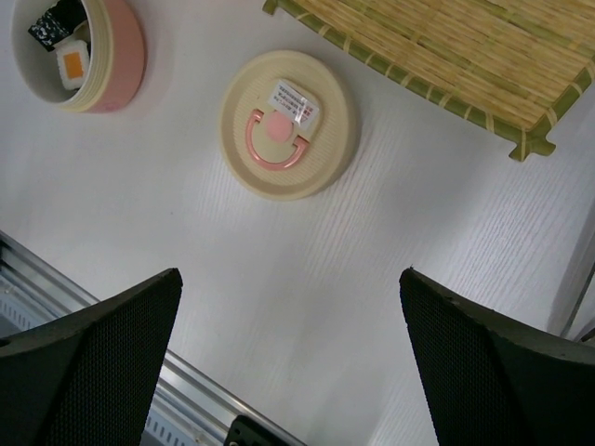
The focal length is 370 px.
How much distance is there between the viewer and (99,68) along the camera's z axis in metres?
0.304

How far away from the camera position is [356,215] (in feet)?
0.957

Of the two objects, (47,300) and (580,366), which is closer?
(580,366)

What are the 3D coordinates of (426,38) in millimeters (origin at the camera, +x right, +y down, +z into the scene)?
(86, -125, 241)

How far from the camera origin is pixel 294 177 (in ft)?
0.963

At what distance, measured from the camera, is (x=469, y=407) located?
0.090 meters

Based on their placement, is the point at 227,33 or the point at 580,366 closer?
the point at 580,366

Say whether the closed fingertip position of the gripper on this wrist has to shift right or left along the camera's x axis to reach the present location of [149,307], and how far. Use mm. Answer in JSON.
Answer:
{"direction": "left", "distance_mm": 44}

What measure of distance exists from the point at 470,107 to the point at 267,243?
19.4 cm

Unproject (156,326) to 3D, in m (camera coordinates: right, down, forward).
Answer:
(-0.048, 0.034, 0.123)

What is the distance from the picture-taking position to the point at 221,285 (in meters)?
0.362

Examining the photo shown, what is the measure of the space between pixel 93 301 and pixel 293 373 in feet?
0.901

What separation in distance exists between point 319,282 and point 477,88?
0.188 meters

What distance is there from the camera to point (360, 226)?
292mm

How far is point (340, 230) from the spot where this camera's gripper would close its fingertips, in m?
0.157

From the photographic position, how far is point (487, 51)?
22.8 centimetres

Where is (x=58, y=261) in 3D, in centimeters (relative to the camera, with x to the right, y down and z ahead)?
(-30.8, 4.6, 46.4)

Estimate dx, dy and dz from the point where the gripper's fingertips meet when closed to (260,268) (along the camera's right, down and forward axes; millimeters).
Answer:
(-30, 19, 190)

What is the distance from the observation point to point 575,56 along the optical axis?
210 millimetres

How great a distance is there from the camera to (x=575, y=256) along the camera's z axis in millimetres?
237

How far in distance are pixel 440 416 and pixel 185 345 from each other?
34.4 cm

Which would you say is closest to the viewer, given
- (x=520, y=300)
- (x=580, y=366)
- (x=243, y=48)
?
(x=580, y=366)

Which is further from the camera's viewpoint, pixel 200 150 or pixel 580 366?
pixel 200 150

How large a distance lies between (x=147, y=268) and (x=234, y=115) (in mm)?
202

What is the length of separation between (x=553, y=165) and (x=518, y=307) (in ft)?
0.328

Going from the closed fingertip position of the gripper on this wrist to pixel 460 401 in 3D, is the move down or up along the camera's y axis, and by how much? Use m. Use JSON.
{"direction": "down", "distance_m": 0.026}

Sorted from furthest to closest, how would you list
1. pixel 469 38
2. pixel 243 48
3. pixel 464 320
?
pixel 243 48 → pixel 469 38 → pixel 464 320
